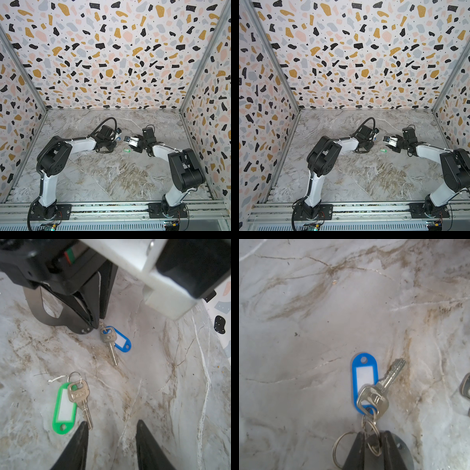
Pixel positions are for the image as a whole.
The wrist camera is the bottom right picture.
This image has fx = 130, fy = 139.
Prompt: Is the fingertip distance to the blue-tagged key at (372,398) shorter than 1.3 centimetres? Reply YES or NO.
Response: NO

